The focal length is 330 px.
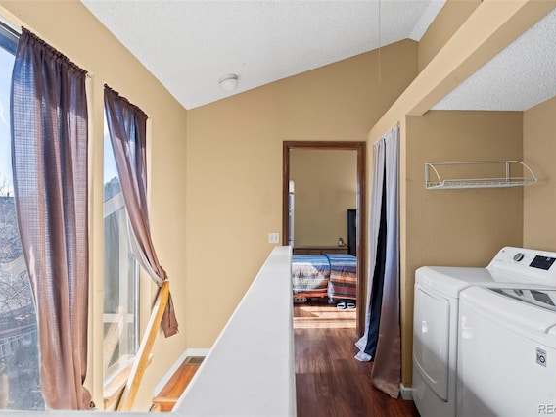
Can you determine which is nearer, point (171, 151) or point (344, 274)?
point (171, 151)

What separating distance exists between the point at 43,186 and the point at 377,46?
3.23 m

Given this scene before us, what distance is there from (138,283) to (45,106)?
1.57m

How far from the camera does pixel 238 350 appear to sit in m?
0.51

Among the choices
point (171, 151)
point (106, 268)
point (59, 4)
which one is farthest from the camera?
point (171, 151)

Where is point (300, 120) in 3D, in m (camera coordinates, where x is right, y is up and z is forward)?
(0.24, 0.94, 3.50)

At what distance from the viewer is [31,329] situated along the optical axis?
4.99 feet

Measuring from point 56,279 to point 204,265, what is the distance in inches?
82.0

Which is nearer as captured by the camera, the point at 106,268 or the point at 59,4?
the point at 59,4

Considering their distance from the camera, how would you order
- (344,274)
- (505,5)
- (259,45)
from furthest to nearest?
(344,274) > (259,45) > (505,5)

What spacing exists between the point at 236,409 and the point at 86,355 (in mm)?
1744

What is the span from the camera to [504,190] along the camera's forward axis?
2.31 m

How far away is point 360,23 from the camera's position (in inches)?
108

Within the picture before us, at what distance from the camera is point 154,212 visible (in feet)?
8.95

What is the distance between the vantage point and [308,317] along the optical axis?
4.29m

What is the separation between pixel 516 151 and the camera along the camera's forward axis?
2318mm

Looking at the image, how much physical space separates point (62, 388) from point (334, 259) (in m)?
4.12

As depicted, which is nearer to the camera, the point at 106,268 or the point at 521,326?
the point at 521,326

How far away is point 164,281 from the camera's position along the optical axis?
281cm

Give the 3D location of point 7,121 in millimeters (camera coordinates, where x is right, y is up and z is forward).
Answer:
(-1138, 365, 1418)

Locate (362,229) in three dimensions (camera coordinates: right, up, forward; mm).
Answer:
(917, -227, 3522)

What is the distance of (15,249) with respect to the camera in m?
1.45

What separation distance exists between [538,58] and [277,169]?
2.38 m
